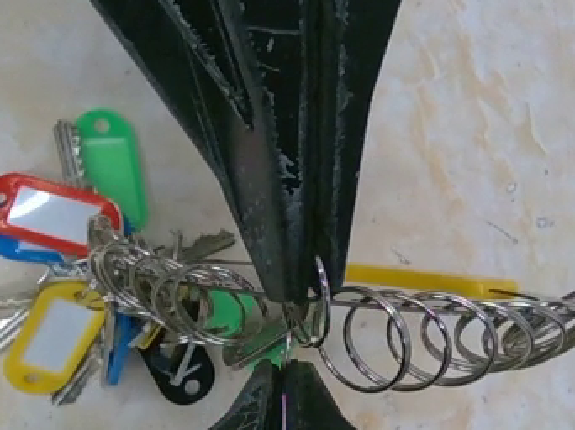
Someone sees this photo directly on a screen. Which half, right or left, should they look at to find the yellow-tagged key at (64, 321)?
Options: left | right
-> left
Suppose the photo fades out column by column, beginning on the right. Is the green-tagged key at (110, 145) gone before the middle of the picture?
Options: no | yes
-> no
